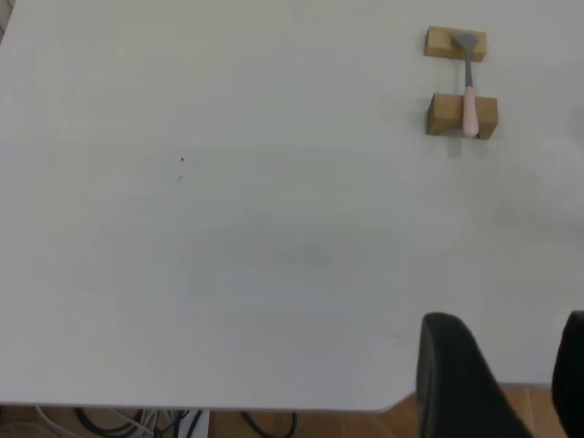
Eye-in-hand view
From the camera, how far is the spot at pixel (299, 212)? Tell me briefly.
52.1 cm or so.
Please report how much more distance separates the camera from the spot at pixel (379, 53) than from the spot at pixel (478, 227). Tell me briefly.
Looks like 9.5 cm.
Depth estimate for the spot at pixel (178, 144), please. Tell me briefly.
I'd say 55.5 cm.
What's the as-the-crow-flies distance from the spot at pixel (379, 53) to the spot at pixel (469, 151)? Tell me briefly.
approx 15.1 cm
Roughly how far is the spot at pixel (299, 212) from the spot at pixel (374, 119) in the actual scene? Tell me briefly.
Estimated: 13.2 cm.
